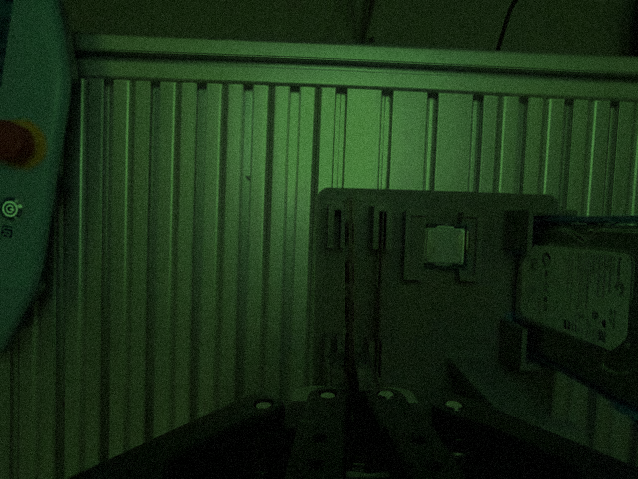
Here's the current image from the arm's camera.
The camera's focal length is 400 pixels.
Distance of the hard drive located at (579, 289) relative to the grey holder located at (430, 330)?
Between the grey holder located at (430, 330) and the hard drive located at (579, 289), the distance is 4.7 inches.
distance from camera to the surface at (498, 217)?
Looking through the camera, the surface at (498, 217) is about 13.1 inches away.
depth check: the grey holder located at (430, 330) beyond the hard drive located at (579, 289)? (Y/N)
Y.
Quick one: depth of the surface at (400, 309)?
From the viewpoint of this photo, the surface at (400, 309) is 13.2 inches away.
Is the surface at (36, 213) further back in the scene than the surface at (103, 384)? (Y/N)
N.
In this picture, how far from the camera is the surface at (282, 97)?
In camera coordinates, the surface at (282, 97) has a depth of 13.2 inches.
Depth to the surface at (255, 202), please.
Looking through the camera, the surface at (255, 202) is about 13.3 inches away.
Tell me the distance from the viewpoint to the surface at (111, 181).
The depth at the surface at (111, 181) is 13.3 inches.
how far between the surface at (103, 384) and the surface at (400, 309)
The distance from the surface at (103, 384) to the surface at (400, 309) is 10.6 inches.
